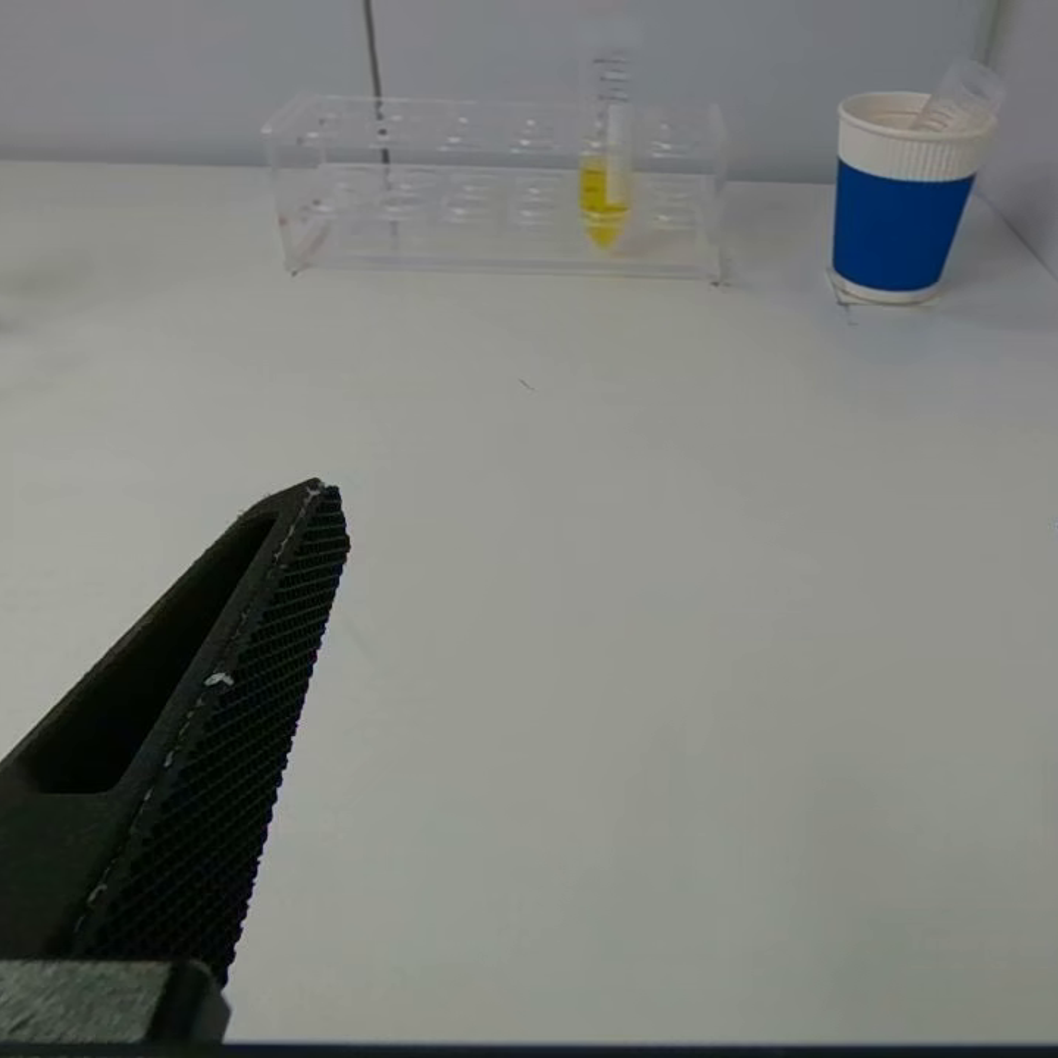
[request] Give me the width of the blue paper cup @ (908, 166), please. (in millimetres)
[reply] 63 mm
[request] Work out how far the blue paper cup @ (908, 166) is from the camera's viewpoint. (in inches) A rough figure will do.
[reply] 18 in
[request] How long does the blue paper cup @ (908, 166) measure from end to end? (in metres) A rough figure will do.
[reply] 0.11 m
